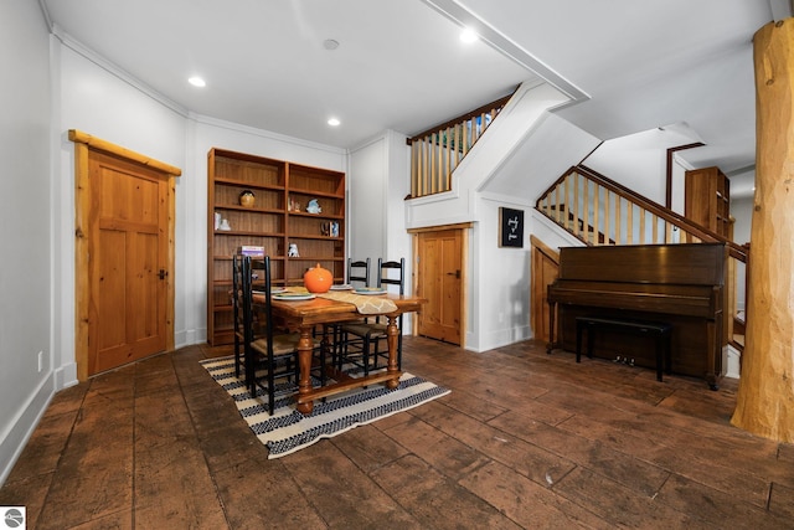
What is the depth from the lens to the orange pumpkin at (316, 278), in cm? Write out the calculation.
Opposite edges: (317, 263), (317, 294)
Actual size across the line of sight ≈ 25.7 cm
Size in pixels = 294 - 263 = 31 px
Focal length ≈ 340 px
Depth = focal length * actual size / size in pixels = 340 * 25.7 / 31 = 281.9 cm
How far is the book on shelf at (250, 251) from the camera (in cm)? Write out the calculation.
Opposite edges: (238, 250), (264, 251)
Actual size across the line of sight ≈ 33.4 cm
Size in pixels = sqrt((264 - 238)^2 + (251 - 250)^2) = 26 px
Depth = focal length * actual size / size in pixels = 340 * 33.4 / 26 = 436.8 cm
